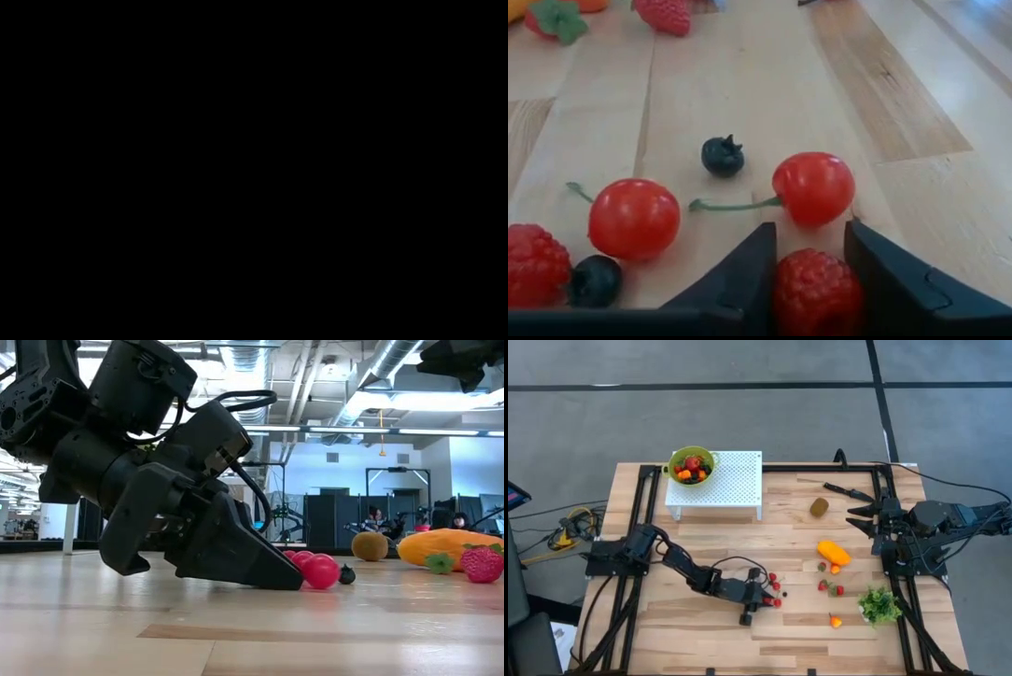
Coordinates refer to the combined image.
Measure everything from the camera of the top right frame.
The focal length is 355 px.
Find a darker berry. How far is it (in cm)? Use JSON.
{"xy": [595, 281], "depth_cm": 9.5}
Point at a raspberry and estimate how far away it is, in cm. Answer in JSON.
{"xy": [816, 301], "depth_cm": 7.8}
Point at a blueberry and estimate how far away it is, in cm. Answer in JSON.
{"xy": [723, 156], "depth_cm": 12.7}
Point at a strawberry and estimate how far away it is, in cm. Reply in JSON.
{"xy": [663, 3], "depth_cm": 19.7}
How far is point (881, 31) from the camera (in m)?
0.207
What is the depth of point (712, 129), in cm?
15.2
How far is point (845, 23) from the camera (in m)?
0.216
